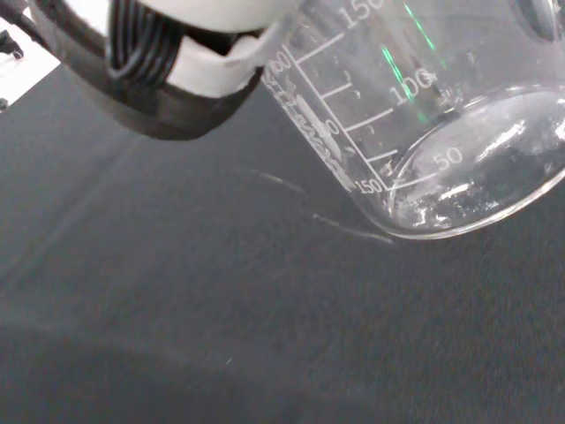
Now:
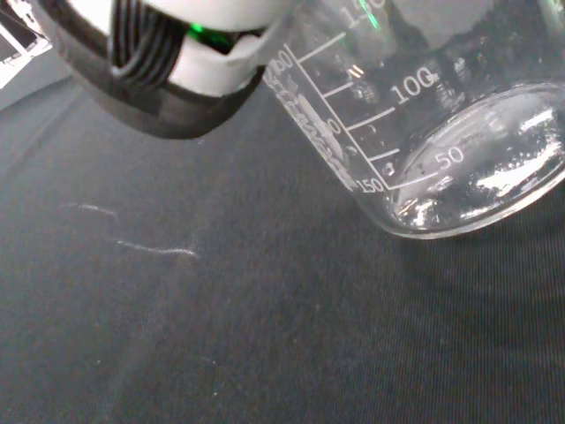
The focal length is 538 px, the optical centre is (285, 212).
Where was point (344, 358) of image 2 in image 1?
[541, 332]
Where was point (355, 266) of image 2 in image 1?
[541, 275]
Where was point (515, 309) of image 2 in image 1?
out of view
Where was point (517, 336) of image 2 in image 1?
out of view
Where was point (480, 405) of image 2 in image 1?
out of view
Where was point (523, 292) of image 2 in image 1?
out of view
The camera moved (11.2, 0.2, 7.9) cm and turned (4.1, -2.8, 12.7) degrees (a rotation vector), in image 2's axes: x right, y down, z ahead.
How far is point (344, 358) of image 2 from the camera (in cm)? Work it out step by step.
Match in image 1: (541, 332)
Lens distortion: small
Without the rotation = (541, 332) rotated by (-4.1, 2.8, -12.7) degrees = (604, 311)
Disparity in x = 604 - 344 = 260 px
Pixels from centre = 604 - 285 = 319 px
Depth = (focal length * move right - pixels from centre * move ahead) / disparity = (538 * 11.2 - 319 * 7.9) / 260 = (6025.6 - 2520.1) / 260 = 3505.5 / 260 = 13.5 cm
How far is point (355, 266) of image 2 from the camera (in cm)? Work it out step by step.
Match in image 1: (541, 275)
Lens distortion: small
Without the rotation = (541, 275) rotated by (-4.1, 2.8, -12.7) degrees = (588, 253)
Disparity in x = 588 - 355 = 233 px
Pixels from centre = 588 - 285 = 303 px
Depth = (focal length * move right - pixels from centre * move ahead) / disparity = (538 * 11.2 - 303 * 7.9) / 233 = (6025.6 - 2393.7) / 233 = 3631.9 / 233 = 15.6 cm
